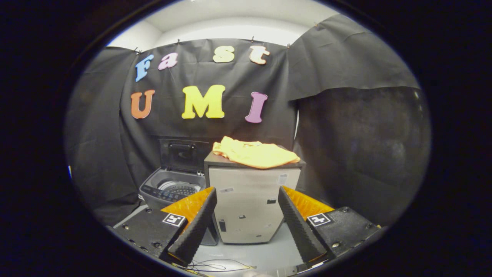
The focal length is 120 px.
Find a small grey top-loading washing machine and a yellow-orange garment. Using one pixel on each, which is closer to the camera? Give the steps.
Small grey top-loading washing machine: at (169, 188), depth ≈ 61.4 cm
Yellow-orange garment: at (255, 152), depth ≈ 49.2 cm
Depths: 49.2 < 61.4
Closer to the camera: yellow-orange garment
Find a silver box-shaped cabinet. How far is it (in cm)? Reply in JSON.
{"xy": [249, 204], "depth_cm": 46.9}
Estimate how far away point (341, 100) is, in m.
0.491
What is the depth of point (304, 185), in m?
0.871
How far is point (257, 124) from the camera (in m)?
1.043
